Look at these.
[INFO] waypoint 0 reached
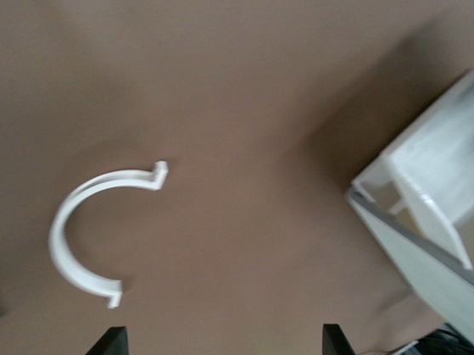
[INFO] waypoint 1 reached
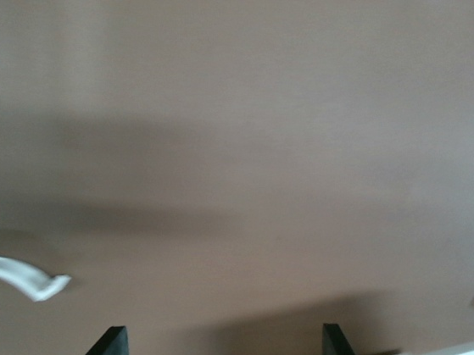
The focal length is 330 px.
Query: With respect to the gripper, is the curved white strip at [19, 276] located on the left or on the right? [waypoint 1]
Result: left
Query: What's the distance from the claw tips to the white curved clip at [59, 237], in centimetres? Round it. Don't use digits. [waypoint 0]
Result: twenty-eight centimetres
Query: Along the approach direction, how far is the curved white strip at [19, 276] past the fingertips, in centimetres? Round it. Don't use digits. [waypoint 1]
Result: eighteen centimetres
